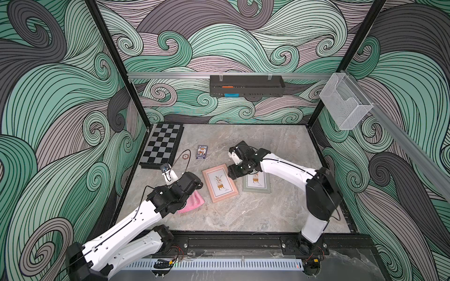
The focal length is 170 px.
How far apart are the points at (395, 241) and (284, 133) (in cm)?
72.2
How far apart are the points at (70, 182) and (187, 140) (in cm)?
63.0
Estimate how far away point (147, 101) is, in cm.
113.6
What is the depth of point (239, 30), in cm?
81.1
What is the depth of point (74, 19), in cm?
65.6
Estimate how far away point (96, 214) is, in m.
0.77
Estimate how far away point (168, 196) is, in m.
0.51
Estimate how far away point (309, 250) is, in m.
0.66
